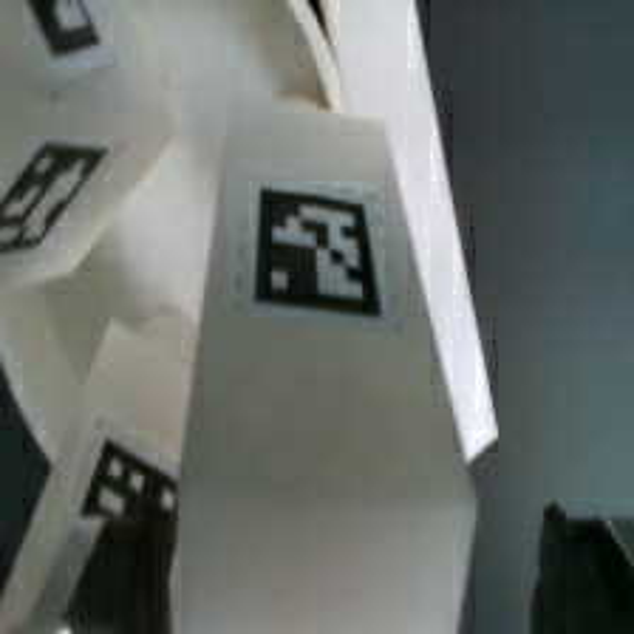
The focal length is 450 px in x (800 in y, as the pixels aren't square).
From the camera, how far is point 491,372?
16.9cm

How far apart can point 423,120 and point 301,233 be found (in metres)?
0.052

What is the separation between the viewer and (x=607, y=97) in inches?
5.95

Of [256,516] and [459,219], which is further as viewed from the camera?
[459,219]

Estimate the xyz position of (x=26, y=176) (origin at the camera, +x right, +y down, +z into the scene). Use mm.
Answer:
(-49, -13, 75)

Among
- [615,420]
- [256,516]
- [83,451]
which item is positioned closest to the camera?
[256,516]

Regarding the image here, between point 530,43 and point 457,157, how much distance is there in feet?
0.098

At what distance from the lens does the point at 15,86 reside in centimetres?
6.0

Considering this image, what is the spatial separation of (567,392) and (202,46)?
0.491 ft

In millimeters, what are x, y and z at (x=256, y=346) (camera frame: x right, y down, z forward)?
(-9, 3, 64)

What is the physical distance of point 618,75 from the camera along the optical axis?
0.492 ft

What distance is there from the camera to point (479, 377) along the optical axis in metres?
0.136

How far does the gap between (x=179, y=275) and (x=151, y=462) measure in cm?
4.5

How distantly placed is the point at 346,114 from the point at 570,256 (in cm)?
9.7

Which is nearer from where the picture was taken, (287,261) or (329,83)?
(287,261)

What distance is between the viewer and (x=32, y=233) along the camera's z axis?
8.9 centimetres

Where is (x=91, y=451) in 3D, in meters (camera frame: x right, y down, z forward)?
(-0.053, 0.018, 0.103)

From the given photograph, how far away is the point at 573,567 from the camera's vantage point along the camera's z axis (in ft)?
0.242

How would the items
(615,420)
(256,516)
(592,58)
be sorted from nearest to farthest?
(256,516)
(592,58)
(615,420)

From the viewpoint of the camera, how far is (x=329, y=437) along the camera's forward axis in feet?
0.191

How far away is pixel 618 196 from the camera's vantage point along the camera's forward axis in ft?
0.521

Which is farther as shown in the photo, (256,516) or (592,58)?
(592,58)
